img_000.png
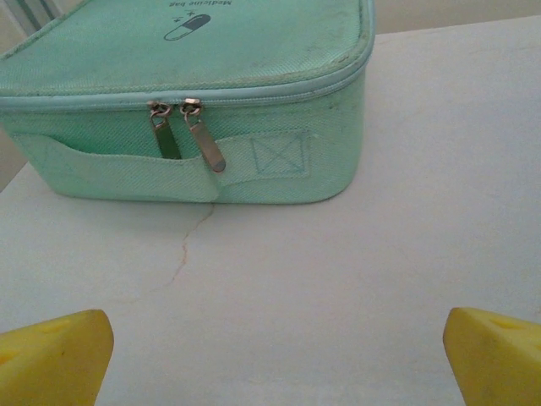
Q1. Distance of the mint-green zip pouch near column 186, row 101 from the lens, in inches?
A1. The depth of the mint-green zip pouch near column 186, row 101 is 6.4 inches.

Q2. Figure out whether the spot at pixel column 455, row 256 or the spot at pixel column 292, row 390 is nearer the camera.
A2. Of the spot at pixel column 292, row 390 and the spot at pixel column 455, row 256, the camera is closer to the spot at pixel column 292, row 390.

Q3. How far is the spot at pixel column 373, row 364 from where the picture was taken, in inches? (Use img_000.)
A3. The spot at pixel column 373, row 364 is at a depth of 5.8 inches.

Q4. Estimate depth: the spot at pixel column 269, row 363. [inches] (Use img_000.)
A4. The distance from the camera to the spot at pixel column 269, row 363 comes out to 6.1 inches.

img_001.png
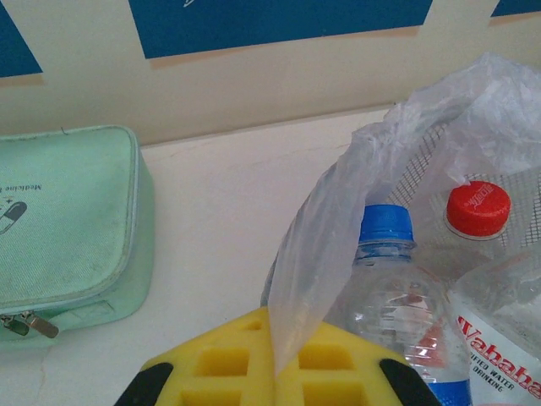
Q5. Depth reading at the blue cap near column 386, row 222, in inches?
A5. From the viewpoint of this photo, the blue cap near column 386, row 222 is 6.0 inches away.

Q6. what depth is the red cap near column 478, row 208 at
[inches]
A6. Looking through the camera, the red cap near column 478, row 208 is about 6.5 inches away.

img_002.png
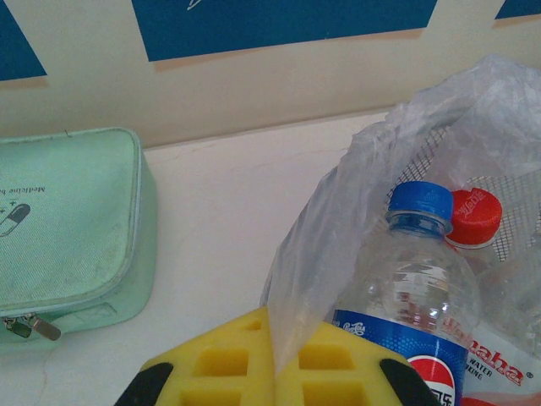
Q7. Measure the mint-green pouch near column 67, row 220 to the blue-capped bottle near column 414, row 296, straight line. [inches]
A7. The straight-line distance between the mint-green pouch near column 67, row 220 and the blue-capped bottle near column 414, row 296 is 13.2 inches.

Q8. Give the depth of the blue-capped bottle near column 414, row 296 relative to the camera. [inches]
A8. The camera is separated from the blue-capped bottle near column 414, row 296 by 5.4 inches.

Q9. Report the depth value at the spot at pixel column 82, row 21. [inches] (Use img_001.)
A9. The spot at pixel column 82, row 21 has a depth from the camera of 14.8 inches.

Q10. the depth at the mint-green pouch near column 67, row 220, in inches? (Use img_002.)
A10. As far as I can tell, the mint-green pouch near column 67, row 220 is 13.3 inches from the camera.

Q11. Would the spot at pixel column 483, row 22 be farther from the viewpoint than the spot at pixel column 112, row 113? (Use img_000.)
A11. Yes

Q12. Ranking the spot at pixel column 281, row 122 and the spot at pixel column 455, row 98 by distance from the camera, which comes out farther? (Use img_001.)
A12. Between the spot at pixel column 281, row 122 and the spot at pixel column 455, row 98, the object deeper in the scene is the spot at pixel column 281, row 122.

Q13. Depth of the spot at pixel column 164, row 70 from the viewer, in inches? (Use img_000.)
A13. In camera coordinates, the spot at pixel column 164, row 70 has a depth of 7.3 inches.

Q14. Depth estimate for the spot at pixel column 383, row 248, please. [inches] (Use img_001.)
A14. The estimated depth of the spot at pixel column 383, row 248 from the camera is 5.9 inches.

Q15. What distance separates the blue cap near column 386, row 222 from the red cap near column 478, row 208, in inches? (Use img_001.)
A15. The blue cap near column 386, row 222 and the red cap near column 478, row 208 are 2.1 inches apart.

